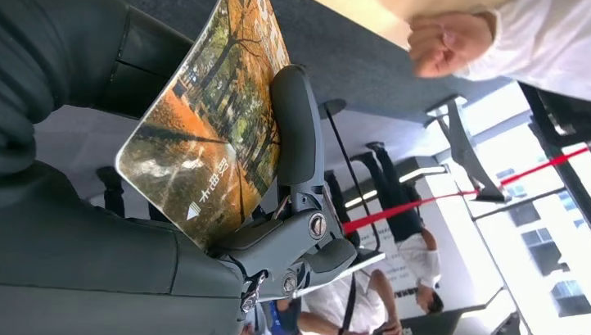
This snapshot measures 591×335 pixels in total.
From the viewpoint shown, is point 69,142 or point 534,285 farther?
point 534,285

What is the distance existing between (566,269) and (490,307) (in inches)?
42.54

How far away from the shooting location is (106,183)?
2271 millimetres

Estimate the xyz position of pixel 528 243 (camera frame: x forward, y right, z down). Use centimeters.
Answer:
(509.8, 327.4, 107.0)

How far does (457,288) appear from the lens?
16.512 feet

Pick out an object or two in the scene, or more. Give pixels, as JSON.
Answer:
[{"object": "card", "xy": [209, 131]}]

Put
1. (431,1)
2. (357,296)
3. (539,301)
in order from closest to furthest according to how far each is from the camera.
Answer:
(431,1) → (357,296) → (539,301)

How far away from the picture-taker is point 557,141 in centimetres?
91.8

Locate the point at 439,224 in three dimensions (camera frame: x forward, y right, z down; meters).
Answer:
(5.253, 2.092, 0.823)

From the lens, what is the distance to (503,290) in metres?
5.184

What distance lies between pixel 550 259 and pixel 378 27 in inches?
226.41

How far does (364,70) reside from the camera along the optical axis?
217.5 cm

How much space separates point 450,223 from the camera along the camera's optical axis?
5.273 meters

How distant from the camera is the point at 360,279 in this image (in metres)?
2.034

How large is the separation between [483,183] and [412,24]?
3.135 m

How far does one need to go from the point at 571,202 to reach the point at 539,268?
38.59 inches

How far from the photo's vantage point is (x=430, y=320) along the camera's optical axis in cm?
524.5

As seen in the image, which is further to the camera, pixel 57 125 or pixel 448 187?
pixel 448 187
